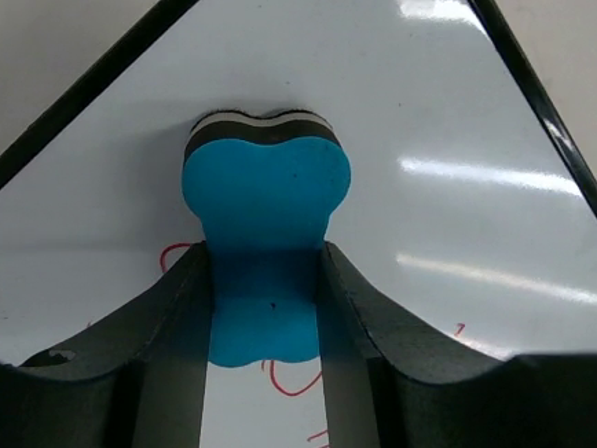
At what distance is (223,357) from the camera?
0.501 feet

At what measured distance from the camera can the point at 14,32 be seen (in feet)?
0.650

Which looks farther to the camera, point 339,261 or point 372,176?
point 372,176

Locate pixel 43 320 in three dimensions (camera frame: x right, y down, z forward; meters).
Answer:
(-0.078, 0.030, 0.162)

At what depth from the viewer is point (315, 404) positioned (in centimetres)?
20.4

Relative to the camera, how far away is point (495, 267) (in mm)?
187

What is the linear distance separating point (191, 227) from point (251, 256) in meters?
0.027

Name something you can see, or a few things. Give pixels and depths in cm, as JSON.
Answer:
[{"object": "blue eraser", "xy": [267, 186], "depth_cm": 12.6}, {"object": "whiteboard", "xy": [473, 102], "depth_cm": 15.3}]

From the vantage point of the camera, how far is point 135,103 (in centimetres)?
13.3

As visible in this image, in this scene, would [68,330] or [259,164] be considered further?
[68,330]

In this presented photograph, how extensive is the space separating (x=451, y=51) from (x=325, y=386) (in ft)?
0.303

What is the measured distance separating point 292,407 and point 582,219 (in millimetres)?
121

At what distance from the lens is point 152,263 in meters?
0.158

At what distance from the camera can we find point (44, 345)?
6.55 inches

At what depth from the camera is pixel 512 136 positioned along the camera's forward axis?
161 mm

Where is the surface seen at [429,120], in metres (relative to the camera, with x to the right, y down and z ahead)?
(0.037, -0.029, 0.152)
